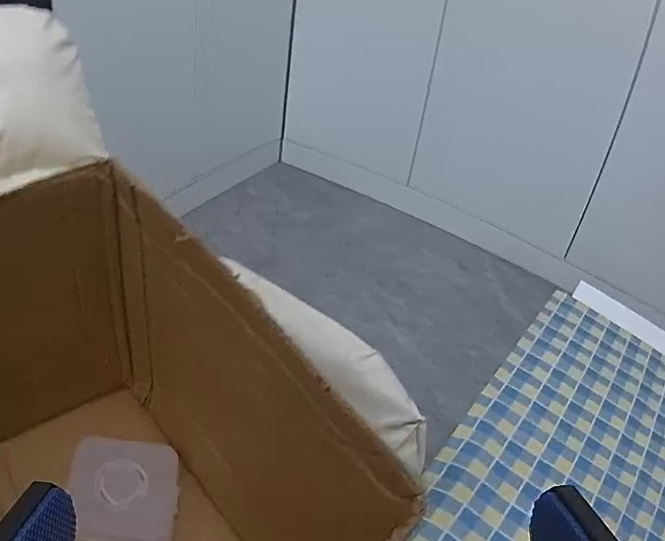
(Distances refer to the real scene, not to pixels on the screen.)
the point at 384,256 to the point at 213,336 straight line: 111cm.
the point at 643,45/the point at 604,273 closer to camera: The point at 643,45.
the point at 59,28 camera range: 45cm.
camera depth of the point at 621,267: 126cm.
